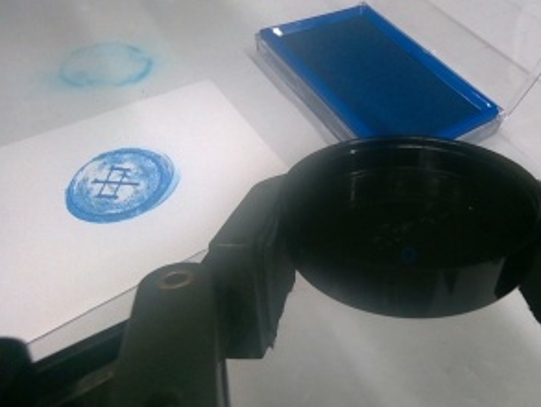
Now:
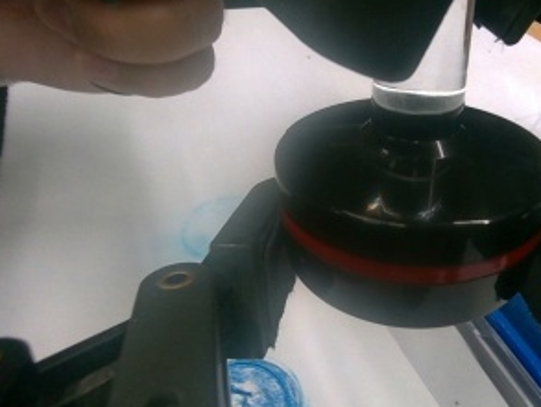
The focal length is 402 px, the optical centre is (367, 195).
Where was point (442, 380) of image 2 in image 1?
[292, 153]
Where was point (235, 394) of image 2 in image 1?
[115, 171]
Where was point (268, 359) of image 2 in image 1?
[144, 149]
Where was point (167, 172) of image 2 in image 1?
[39, 26]
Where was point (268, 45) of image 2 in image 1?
out of view
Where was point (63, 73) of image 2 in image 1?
out of view
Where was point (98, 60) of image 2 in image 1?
out of view
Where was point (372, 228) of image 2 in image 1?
moved
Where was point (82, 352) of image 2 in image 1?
on the gripper
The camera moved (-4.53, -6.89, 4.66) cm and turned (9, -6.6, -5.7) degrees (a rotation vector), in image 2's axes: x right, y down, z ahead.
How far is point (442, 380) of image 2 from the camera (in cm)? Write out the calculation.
In image 1: (292, 153)
Lens distortion: small
Corrected for the turn = (292, 153) rotated by (-9, 6.6, 5.7) degrees = (341, 212)
Parallax in y = 212 - 380 = -168 px
Pixels from centre = 212 - 195 = 17 px
Depth = (focal length * move down - pixels from centre * move ahead) / parallax = (402 * (-6.89) - 17 * 4.66) / (-168) = (-2769.78 - 79.22) / (-168) = -2849 / (-168) = 17.0 cm
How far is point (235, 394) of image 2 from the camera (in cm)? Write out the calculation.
In image 1: (115, 171)
Lens distortion: small
Corrected for the turn = (115, 171) rotated by (-9, 6.6, 5.7) degrees = (176, 213)
Parallax in y = 213 - 394 = -181 px
Pixels from centre = 213 - 195 = 18 px
Depth = (focal length * move down - pixels from centre * move ahead) / parallax = (402 * (-6.89) - 18 * 4.66) / (-181) = (-2769.78 - 83.88) / (-181) = -2853.66 / (-181) = 15.8 cm
